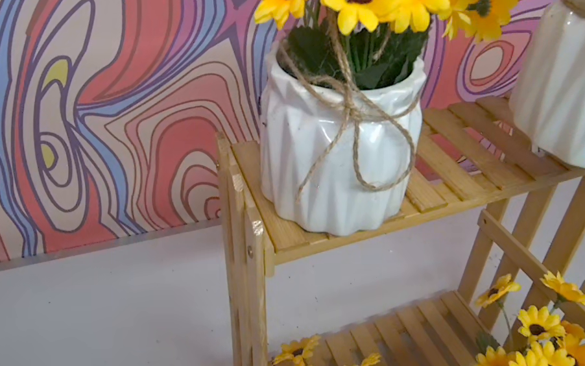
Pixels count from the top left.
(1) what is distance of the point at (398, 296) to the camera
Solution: roughly 56.5 cm
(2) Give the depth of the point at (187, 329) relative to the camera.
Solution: roughly 52.1 cm
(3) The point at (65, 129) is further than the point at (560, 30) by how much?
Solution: roughly 33.0 cm
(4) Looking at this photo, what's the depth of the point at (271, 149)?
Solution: roughly 23.1 cm
